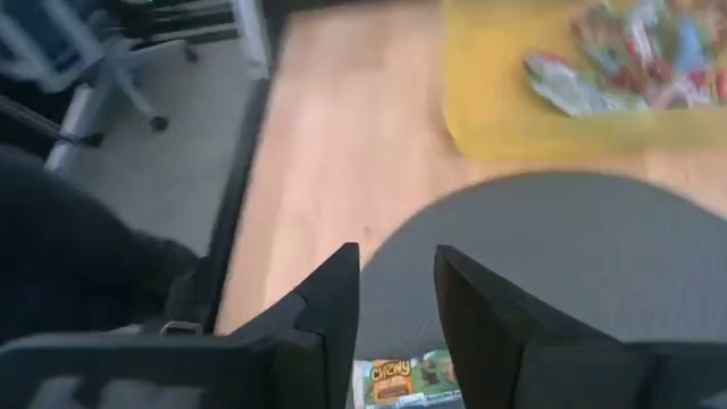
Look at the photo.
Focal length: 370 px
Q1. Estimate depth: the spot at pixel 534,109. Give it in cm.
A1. About 33.4 centimeters.

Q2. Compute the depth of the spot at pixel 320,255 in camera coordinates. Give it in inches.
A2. I'd estimate 13.8 inches.

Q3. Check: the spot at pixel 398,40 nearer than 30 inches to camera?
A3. yes

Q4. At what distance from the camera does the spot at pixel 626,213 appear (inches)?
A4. About 11.3 inches.

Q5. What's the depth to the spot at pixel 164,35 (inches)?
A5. The depth is 22.0 inches.

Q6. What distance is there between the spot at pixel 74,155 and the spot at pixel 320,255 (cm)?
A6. About 173.2 centimeters, straight-line.

